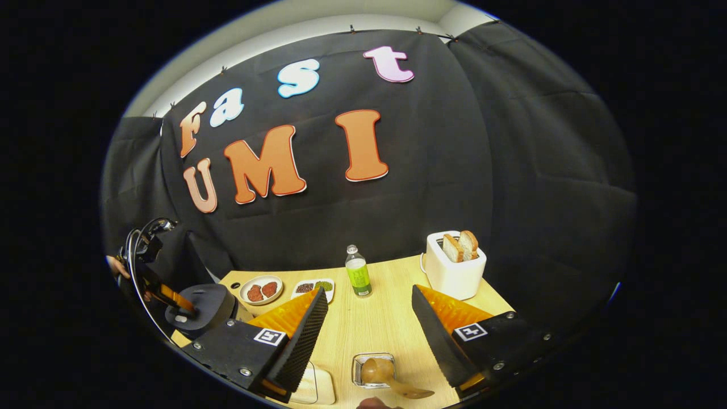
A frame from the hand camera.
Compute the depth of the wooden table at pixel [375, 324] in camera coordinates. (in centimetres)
~41.0 centimetres
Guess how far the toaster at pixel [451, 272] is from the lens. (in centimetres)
~38.0 centimetres
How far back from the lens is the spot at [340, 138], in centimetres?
~66.7 centimetres
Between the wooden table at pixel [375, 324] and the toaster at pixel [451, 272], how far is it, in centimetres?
~26.3 centimetres
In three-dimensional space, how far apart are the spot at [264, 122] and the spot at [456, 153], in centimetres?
~85.1 centimetres
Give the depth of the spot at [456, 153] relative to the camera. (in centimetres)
~68.6 centimetres
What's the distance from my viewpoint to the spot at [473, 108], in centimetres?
~63.1 centimetres
